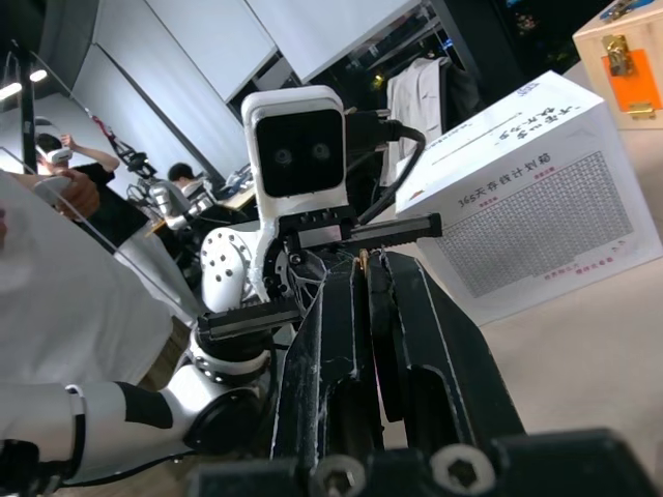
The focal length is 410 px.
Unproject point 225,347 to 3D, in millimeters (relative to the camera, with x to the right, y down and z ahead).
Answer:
(-80, 79, 326)

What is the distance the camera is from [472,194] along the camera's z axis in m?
0.321

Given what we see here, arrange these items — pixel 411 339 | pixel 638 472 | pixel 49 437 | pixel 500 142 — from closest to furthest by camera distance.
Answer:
pixel 638 472 → pixel 411 339 → pixel 49 437 → pixel 500 142

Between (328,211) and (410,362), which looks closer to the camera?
(410,362)

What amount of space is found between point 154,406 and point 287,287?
20.6cm

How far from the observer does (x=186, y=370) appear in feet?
1.142

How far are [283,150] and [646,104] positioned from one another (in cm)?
44.7

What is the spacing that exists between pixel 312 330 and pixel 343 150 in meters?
0.141

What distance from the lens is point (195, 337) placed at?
13.45 inches

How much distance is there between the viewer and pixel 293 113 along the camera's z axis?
18.4 cm

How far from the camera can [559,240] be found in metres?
0.320

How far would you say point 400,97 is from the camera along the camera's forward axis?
1.307m

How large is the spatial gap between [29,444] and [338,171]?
255 millimetres

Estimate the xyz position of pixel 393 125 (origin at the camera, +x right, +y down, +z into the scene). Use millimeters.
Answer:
(35, -63, 210)

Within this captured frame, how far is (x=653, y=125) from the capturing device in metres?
0.443

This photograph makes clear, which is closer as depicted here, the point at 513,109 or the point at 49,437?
the point at 49,437

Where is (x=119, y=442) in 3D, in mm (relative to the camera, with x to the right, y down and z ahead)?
(-148, 140, 291)

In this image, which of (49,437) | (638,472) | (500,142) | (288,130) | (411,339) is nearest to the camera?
(638,472)

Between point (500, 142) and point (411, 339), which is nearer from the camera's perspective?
point (411, 339)

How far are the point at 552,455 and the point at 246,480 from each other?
3.7 centimetres

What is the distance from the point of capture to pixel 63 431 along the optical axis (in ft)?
0.878

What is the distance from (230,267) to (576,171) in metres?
0.260

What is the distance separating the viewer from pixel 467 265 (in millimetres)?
350
